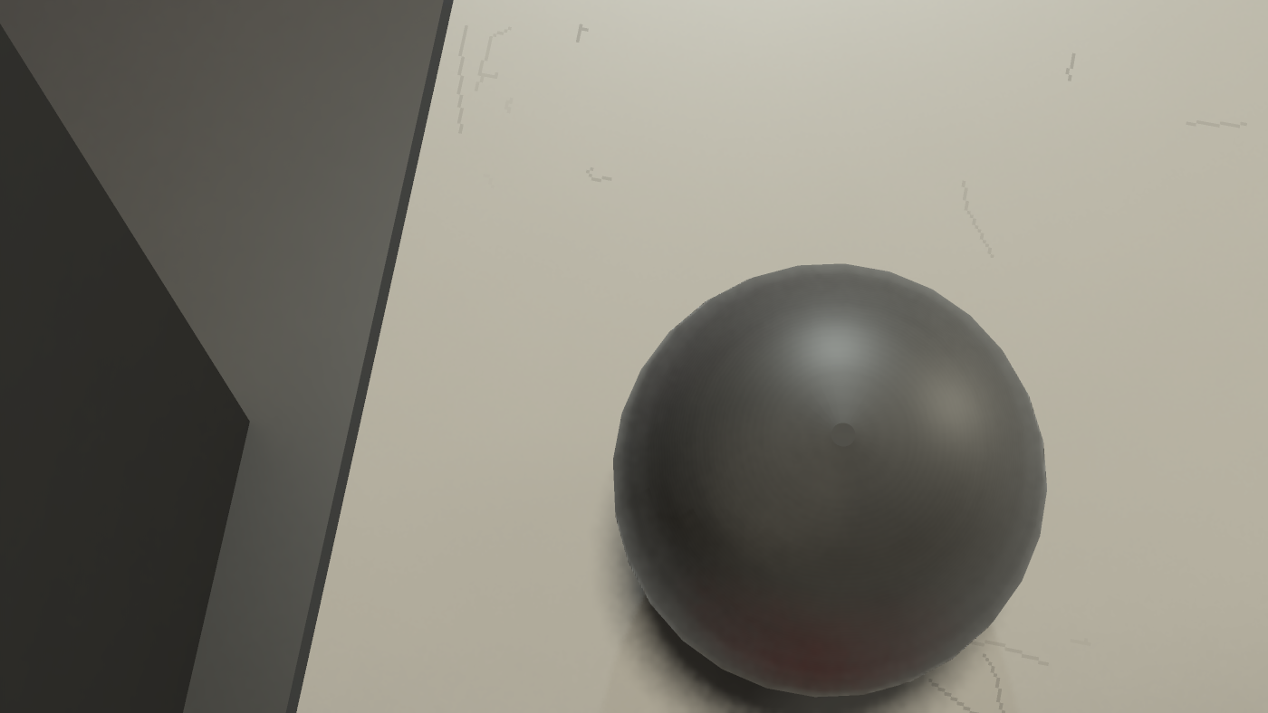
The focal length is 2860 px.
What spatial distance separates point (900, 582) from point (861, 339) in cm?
3.6

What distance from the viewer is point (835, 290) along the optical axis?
0.425m

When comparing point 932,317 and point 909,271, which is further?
point 909,271

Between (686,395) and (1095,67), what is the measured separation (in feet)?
0.380

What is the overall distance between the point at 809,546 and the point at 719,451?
1.9cm

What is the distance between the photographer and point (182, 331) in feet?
4.039

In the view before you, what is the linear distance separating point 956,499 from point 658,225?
95 millimetres

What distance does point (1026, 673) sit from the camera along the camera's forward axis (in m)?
0.468

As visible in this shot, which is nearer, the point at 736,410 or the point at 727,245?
the point at 736,410

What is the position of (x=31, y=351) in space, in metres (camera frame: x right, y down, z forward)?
(-0.207, -0.002, 0.984)

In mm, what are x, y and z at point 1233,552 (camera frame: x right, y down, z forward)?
(99, 32, 473)

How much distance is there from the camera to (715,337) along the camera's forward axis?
0.424m

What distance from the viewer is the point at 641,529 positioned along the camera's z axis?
427 millimetres

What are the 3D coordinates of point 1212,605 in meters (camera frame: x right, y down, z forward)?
(0.095, 0.041, 0.471)

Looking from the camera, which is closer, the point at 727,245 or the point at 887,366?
the point at 887,366

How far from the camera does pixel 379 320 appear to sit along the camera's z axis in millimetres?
483

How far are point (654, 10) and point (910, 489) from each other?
0.122m

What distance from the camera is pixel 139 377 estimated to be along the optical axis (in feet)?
3.813

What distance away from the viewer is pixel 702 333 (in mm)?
427

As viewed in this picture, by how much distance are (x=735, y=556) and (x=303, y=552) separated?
3.366ft

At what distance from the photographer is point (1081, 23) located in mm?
494
